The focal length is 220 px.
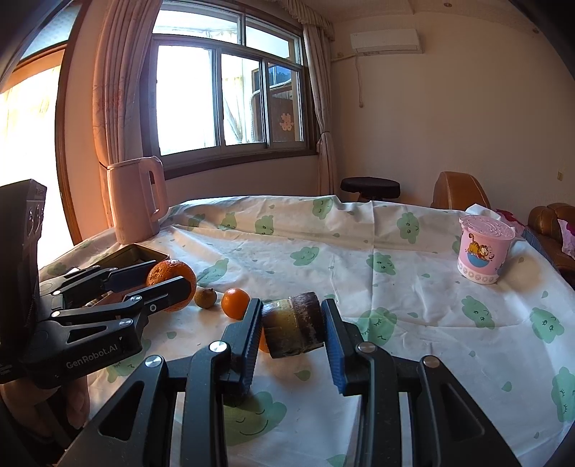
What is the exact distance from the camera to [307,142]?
2223mm

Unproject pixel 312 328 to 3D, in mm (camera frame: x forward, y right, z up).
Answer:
(102, 11, -40)

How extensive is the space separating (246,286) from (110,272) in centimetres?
17.9

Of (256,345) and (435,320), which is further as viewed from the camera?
(435,320)

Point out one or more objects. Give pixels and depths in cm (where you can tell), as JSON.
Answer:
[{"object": "small brownish fruit", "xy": [206, 297], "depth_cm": 24.8}, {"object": "pink cartoon cup", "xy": [483, 250]}]

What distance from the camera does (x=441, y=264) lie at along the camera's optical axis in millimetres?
304

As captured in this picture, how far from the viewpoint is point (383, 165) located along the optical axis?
2196 mm

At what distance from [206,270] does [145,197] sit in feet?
1.05

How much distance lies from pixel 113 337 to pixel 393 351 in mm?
216

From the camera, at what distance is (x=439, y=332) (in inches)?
7.27

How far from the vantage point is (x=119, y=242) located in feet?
1.54

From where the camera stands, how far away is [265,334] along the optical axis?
10.5 cm

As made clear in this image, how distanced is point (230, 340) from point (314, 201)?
40.2cm

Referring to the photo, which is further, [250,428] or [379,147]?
[379,147]

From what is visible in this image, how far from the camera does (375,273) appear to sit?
0.977 feet

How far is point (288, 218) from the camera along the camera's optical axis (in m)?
0.45

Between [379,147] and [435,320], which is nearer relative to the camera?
[435,320]

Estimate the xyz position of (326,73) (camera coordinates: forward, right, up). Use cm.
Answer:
(186.5, 40.5, 194.1)
